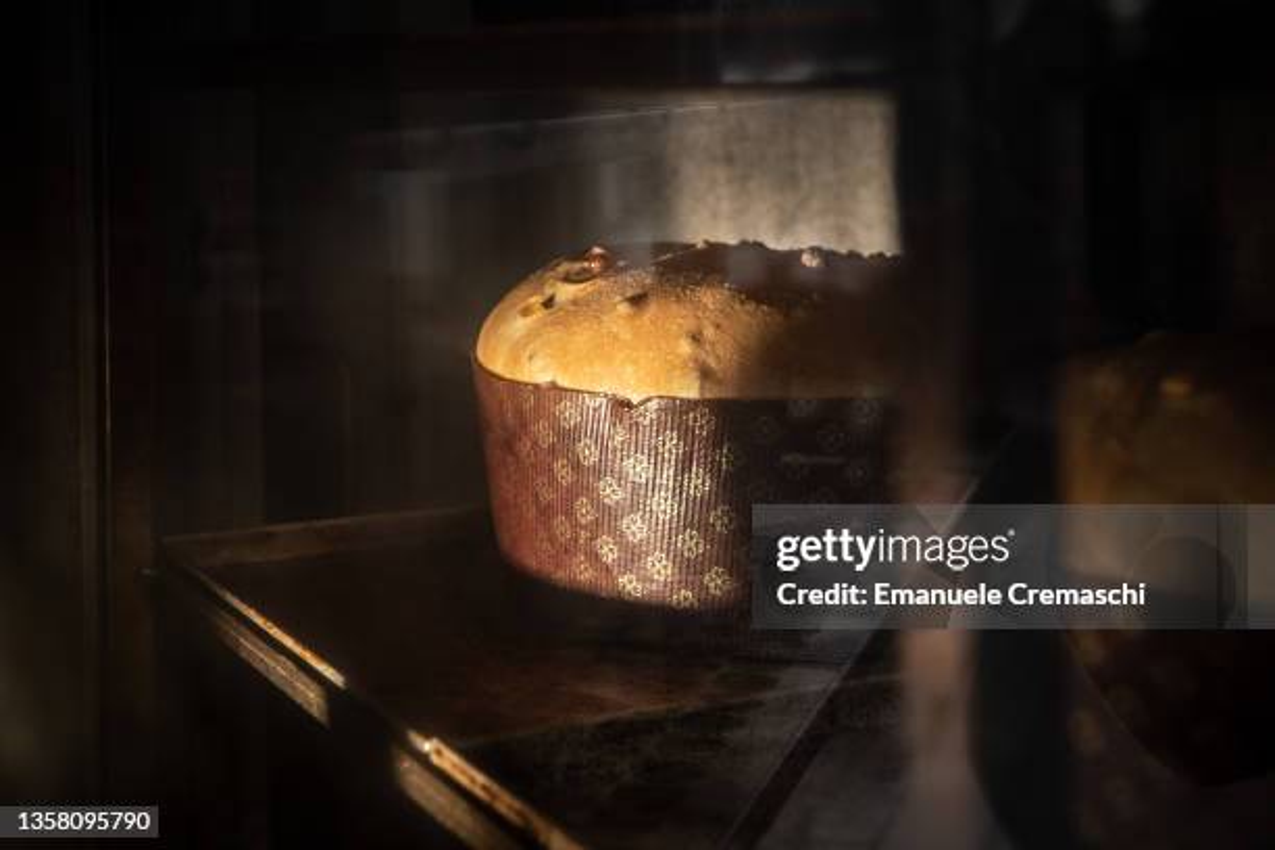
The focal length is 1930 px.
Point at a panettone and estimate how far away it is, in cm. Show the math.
Position in the image: (680, 411)
Edges: (492, 490), (896, 311)
Apparent span = √((896 − 492)² + (490 − 311)²) = 442 px
Real span ≈ 21.5 cm
Depth = focal length × real span ÷ apparent span = 1930 × 21.5 ÷ 442 = 93.9 cm
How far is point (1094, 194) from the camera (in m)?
0.960
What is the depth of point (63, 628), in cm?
121.0
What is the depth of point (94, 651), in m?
1.216
